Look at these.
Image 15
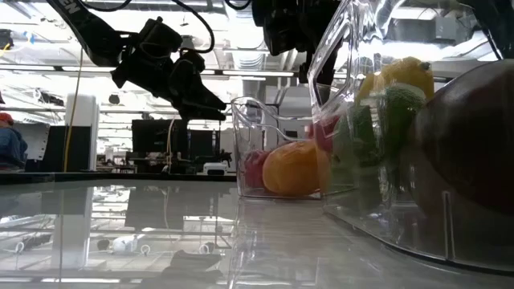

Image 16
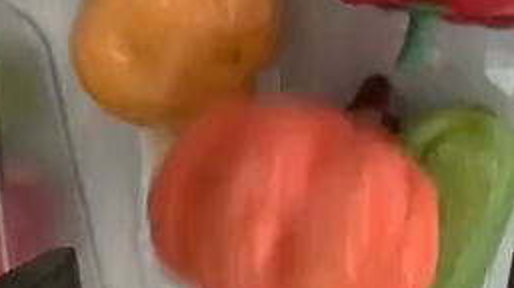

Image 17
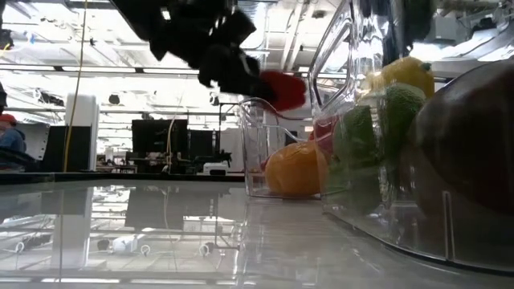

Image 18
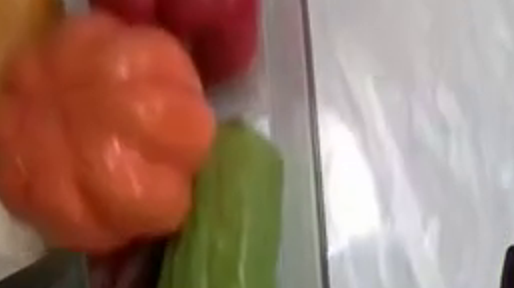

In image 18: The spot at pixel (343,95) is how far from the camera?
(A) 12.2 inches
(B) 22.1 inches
(A)
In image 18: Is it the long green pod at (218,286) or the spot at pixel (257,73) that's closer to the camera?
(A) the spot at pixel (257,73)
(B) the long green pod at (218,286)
(B)
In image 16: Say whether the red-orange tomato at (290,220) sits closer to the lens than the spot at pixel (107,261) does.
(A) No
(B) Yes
(B)
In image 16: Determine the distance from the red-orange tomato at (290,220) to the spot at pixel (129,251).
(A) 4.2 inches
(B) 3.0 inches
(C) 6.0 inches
(C)
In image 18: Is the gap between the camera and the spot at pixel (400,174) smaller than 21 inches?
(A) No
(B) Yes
(B)
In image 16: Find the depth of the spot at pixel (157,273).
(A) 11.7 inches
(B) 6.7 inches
(A)
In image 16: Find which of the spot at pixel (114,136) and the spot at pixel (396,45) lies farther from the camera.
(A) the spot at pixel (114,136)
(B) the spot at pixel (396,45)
(A)
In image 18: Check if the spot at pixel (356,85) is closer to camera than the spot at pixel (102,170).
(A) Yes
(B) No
(B)
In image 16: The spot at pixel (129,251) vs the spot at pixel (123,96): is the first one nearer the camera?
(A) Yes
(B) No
(B)
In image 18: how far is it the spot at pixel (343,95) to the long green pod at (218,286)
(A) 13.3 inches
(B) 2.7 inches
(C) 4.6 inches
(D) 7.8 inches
(C)
